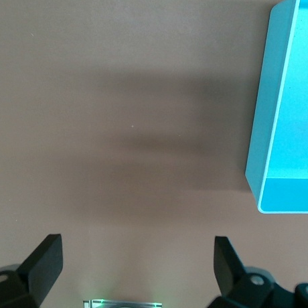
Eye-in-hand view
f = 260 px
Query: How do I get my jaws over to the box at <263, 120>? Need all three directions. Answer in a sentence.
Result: I can touch the box at <263, 120> with my fingertips by moving 7.1 inches to the right, 2.9 inches up and 9.9 inches forward.
